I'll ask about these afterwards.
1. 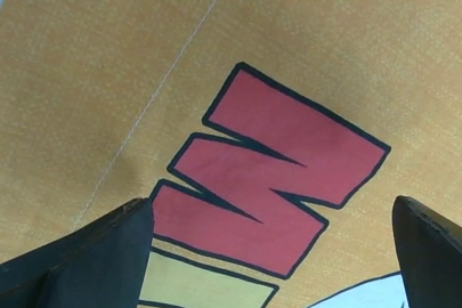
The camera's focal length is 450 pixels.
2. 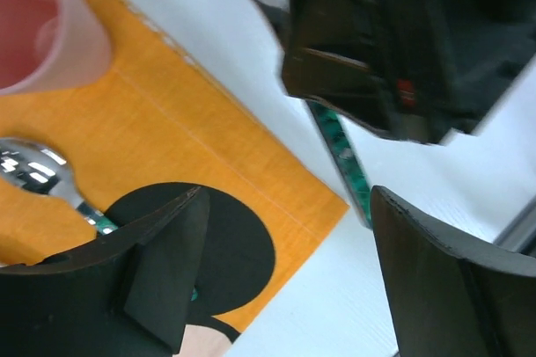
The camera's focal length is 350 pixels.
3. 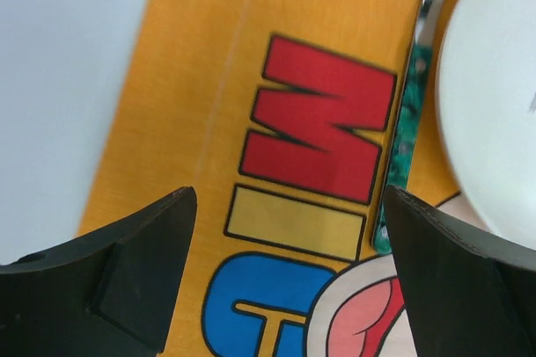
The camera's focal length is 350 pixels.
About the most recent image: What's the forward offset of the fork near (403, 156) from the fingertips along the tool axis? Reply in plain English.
That'd be 39 mm.
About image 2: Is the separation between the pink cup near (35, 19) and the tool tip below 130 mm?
no
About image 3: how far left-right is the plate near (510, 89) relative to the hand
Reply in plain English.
Maybe 130 mm to the right.
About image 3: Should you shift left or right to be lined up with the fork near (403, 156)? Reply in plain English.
Right, no doubt.
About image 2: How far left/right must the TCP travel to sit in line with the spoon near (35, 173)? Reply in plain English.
203 mm to the left or so.
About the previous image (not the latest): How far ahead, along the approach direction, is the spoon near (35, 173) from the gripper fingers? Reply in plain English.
Approx. 79 mm.
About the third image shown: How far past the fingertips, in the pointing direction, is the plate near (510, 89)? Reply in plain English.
76 mm from the fingertips.
